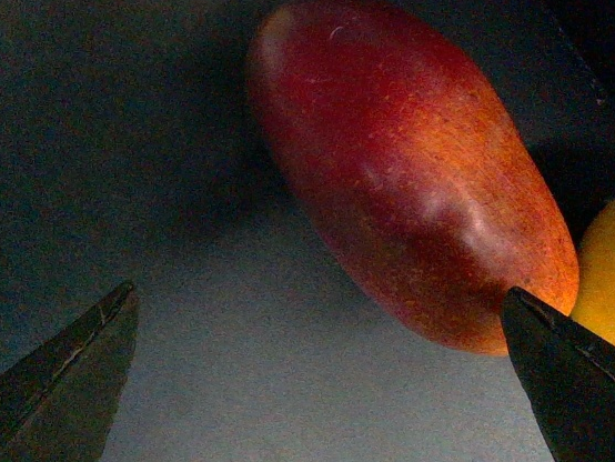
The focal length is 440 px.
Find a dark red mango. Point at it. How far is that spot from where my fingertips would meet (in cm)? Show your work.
Where the fingertips would meet: at (318, 300), depth: about 10.0 cm
Dark red mango: at (404, 167), depth: about 9.9 cm
Forward = object depth - fingertip depth = 9.9 - 10.0 = -0.1 cm
Right of the fingertips: about 1.9 cm
Down from the fingertips: about -3.0 cm
Distance = sqrt(forward^2 + right^2 + down^2) = sqrt((-0.1)^2 + 1.9^2 + (-3.0)^2) = 3.6 cm
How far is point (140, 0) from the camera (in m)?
0.170
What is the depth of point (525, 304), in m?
0.092
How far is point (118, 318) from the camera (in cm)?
8.7
